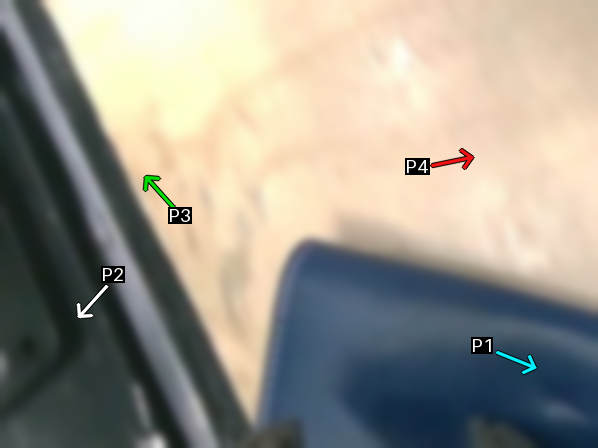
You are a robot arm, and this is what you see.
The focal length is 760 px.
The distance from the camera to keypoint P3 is 23.1cm.
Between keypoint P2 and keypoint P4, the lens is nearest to keypoint P4.
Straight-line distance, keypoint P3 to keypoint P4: 10.6cm.
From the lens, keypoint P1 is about 13.9cm away.
